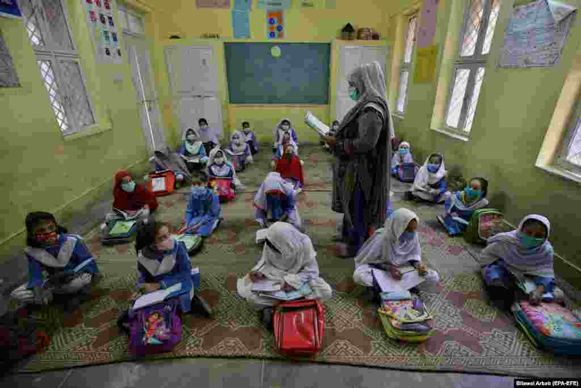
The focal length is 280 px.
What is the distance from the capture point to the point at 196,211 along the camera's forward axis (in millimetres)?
3891

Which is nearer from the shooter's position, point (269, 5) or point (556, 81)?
point (556, 81)

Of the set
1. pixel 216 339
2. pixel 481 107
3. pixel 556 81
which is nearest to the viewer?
pixel 216 339

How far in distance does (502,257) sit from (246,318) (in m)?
2.41

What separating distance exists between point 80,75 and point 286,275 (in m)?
4.79

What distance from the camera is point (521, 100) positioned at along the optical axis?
3400mm

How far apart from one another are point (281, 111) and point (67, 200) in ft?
18.2

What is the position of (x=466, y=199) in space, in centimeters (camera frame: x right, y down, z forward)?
(229, 7, 368)

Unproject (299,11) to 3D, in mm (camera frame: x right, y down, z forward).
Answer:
(220, -4564, 7094)

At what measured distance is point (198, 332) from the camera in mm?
2324

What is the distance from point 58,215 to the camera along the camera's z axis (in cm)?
373

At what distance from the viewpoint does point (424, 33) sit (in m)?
5.58

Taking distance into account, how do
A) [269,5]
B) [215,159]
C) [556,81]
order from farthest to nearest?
[269,5] > [215,159] > [556,81]

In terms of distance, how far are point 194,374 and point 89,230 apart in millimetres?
2959

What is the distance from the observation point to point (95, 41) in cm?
474

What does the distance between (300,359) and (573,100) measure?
3.65 metres

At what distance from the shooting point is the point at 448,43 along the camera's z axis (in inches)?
193

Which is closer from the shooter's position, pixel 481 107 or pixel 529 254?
pixel 529 254

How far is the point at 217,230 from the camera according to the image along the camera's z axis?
152 inches

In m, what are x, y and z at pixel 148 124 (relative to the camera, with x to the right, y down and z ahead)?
(-3.44, -1.70, 6.88)

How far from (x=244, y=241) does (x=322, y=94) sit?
18.8ft

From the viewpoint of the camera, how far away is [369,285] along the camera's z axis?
2.53m

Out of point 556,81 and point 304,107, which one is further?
point 304,107
